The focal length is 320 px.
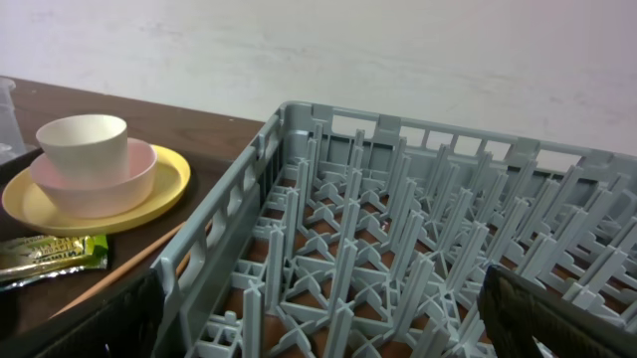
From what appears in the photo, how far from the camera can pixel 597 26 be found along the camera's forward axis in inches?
18.03

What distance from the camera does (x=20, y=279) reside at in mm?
259

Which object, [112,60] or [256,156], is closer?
[256,156]

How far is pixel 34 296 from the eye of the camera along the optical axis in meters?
0.260

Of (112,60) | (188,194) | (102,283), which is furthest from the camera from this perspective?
(112,60)

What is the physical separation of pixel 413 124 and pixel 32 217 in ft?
1.476

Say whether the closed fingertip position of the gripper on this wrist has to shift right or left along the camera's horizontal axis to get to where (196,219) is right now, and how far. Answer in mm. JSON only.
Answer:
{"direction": "left", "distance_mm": 80}

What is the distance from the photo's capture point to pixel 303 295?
0.284 metres

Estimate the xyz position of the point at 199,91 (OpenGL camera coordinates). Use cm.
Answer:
(-22.3, 16.5, -62.0)

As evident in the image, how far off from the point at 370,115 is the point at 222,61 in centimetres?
30.8

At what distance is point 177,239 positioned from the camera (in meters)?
0.201

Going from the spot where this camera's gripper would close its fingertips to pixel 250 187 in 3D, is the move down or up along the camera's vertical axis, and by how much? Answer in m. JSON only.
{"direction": "up", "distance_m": 0.025}

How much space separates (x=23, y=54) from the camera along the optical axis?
25.76 inches

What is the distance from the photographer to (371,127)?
51.5 centimetres

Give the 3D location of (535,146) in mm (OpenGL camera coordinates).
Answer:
(264, 37, -384)

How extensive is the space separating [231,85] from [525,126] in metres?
0.520

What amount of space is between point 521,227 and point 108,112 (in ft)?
2.242

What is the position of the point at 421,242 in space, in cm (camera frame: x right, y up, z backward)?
(12.0, -7.3, -36.7)

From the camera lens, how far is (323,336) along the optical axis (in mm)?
253

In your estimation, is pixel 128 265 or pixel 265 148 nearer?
pixel 128 265

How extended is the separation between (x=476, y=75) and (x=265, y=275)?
0.454 m

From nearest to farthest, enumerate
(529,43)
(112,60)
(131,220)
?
(131,220) → (529,43) → (112,60)

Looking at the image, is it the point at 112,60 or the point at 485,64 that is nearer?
the point at 485,64

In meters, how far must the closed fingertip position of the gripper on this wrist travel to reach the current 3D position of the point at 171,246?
0.133

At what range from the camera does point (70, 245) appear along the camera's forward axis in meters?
0.284

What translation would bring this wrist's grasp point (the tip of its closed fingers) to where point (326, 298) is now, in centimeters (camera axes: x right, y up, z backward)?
(1.0, -7.1, -18.7)

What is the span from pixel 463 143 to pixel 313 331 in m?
0.348
